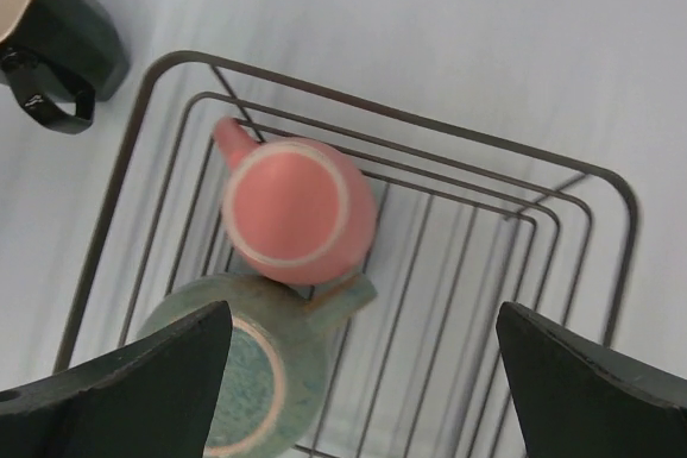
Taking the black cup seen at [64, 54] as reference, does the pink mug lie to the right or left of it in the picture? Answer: right
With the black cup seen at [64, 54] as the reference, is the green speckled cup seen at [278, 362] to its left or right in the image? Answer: right
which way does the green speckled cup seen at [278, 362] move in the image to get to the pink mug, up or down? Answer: up
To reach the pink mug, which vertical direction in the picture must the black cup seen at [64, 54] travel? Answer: down
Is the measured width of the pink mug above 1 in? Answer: yes
